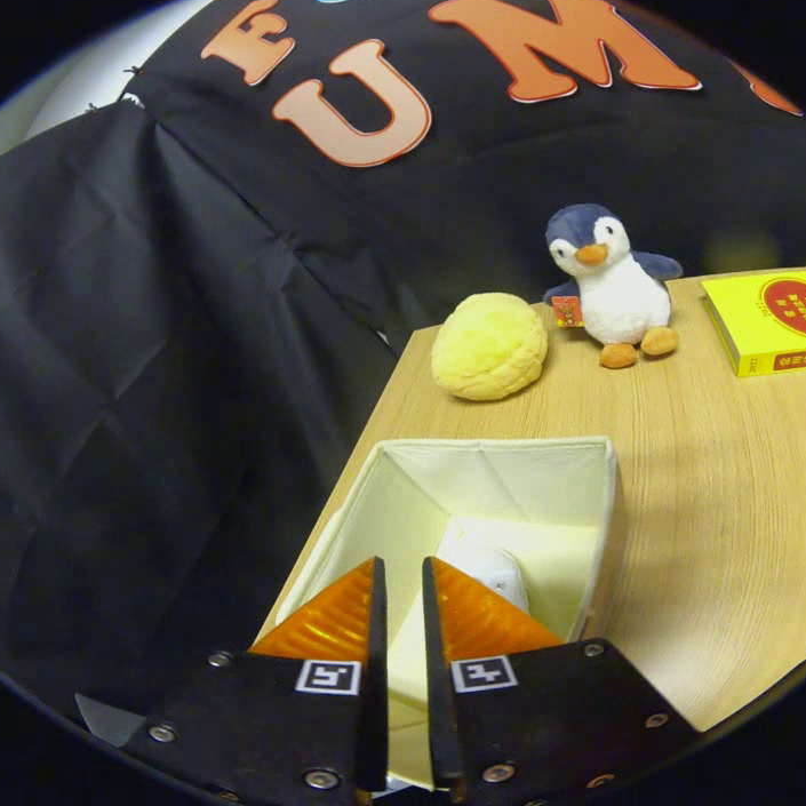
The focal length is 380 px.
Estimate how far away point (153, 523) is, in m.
0.693
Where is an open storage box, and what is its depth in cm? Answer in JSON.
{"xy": [557, 485], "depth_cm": 26.5}
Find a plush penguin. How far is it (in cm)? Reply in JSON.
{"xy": [611, 286], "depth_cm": 38.2}
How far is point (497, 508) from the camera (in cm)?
34.5
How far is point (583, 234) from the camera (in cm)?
34.9
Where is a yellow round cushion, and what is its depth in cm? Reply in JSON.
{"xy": [488, 346], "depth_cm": 45.2}
